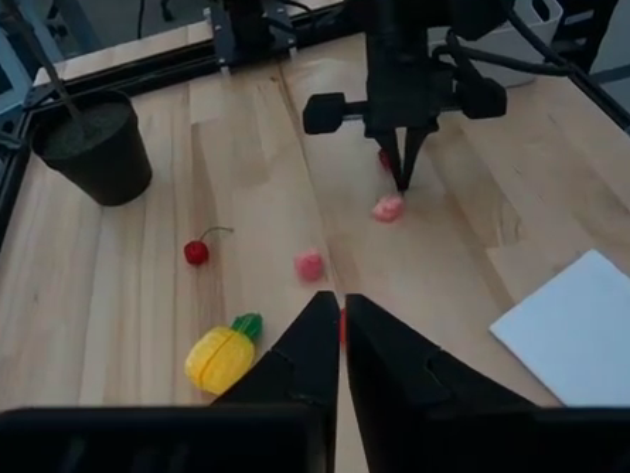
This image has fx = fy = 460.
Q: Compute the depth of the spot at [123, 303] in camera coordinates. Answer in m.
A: 0.465
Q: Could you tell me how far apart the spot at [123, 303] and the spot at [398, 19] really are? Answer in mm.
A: 377
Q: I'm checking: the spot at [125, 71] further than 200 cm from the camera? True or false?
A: False
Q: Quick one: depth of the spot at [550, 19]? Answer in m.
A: 0.539
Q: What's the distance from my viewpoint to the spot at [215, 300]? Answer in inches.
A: 17.7
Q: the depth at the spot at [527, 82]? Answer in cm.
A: 57.9
